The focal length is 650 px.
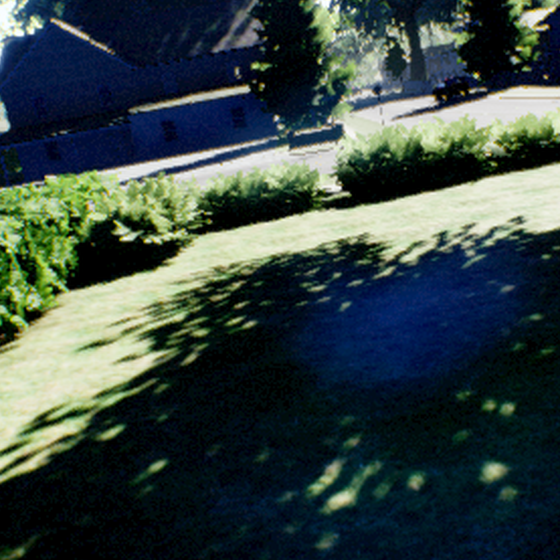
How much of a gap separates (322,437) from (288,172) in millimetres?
11468

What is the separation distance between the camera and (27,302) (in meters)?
10.7

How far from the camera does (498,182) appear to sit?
1441cm

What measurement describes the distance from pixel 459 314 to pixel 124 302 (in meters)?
6.04

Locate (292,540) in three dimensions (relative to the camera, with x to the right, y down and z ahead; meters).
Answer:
(0.11, 1.73, 4.57)

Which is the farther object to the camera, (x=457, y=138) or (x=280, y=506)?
(x=457, y=138)

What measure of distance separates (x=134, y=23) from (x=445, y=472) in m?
55.4

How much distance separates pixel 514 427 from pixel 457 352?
155 centimetres

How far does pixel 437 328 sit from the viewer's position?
7319mm

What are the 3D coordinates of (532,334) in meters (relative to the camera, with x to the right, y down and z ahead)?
(2.65, 0.57, 6.60)

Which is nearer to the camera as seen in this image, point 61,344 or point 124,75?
point 61,344

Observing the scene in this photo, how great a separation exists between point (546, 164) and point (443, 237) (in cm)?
621

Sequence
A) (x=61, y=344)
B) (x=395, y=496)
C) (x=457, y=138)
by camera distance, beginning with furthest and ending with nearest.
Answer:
(x=457, y=138) → (x=61, y=344) → (x=395, y=496)

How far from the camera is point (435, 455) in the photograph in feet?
16.6

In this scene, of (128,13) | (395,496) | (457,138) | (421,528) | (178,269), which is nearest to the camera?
(421,528)

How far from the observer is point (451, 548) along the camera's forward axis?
4.10 metres

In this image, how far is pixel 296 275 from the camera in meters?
10.6

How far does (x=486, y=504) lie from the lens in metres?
4.39

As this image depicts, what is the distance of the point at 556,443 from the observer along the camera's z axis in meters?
4.79

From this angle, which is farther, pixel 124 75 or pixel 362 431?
pixel 124 75

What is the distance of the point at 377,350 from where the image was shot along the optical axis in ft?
23.4

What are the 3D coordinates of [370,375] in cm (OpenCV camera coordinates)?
(94, 95, 661)

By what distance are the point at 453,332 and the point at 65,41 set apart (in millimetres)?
50211
